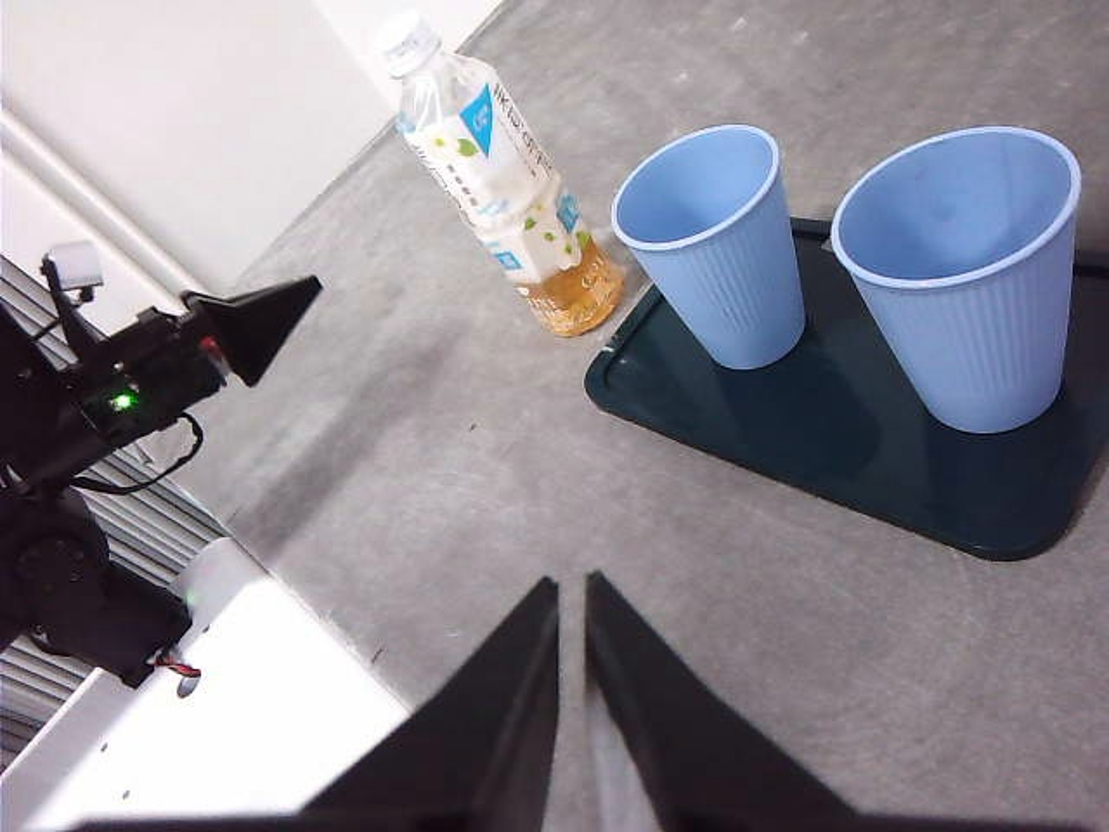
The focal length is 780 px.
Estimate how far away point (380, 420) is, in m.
0.574
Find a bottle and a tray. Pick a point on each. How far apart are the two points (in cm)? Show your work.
Bottle: pixel (460, 120), depth ≈ 39.3 cm
Tray: pixel (829, 420), depth ≈ 38.4 cm
Difference in the image plane ≈ 23.6 cm
Depth difference = 39.3 - 38.4 = 0.9 cm
Total distance = √(difference in the image plane² + depth difference²) = √(23.6² + 0.9²) = 23.6 cm
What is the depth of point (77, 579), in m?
0.450
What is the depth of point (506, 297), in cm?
58.8
